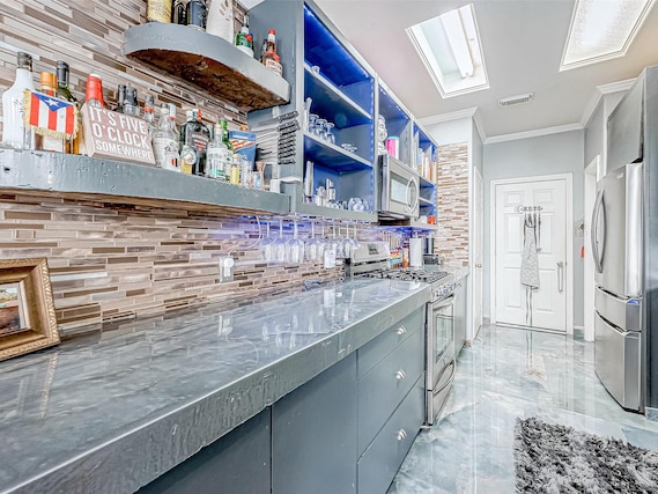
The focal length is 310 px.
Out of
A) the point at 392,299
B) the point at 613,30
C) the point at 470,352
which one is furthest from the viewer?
the point at 470,352

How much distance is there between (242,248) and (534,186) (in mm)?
4490

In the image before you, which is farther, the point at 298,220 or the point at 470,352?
the point at 470,352

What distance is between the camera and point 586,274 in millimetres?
3912

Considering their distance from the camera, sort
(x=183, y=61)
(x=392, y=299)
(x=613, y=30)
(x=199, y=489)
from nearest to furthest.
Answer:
(x=199, y=489) < (x=183, y=61) < (x=392, y=299) < (x=613, y=30)

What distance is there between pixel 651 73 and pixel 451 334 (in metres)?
2.37

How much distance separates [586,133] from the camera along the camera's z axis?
157 inches

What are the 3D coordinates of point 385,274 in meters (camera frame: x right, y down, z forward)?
(0.47, 0.23, 2.58)

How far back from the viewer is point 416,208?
282 centimetres

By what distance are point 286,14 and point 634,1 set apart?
2.60 meters

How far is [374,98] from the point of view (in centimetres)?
213

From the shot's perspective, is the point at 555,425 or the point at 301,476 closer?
the point at 301,476

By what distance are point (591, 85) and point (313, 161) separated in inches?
122

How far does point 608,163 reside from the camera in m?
2.85

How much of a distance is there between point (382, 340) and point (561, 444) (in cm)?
145

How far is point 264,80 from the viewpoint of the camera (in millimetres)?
1293

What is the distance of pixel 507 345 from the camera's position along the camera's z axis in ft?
12.2

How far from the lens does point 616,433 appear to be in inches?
78.7

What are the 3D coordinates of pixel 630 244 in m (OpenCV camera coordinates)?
(2.17, -0.02, 2.22)

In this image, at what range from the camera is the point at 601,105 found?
3.34 meters

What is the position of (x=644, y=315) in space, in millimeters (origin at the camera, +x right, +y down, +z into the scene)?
(2254, 486, 2198)

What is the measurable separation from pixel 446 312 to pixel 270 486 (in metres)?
1.87

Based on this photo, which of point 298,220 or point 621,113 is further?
point 621,113
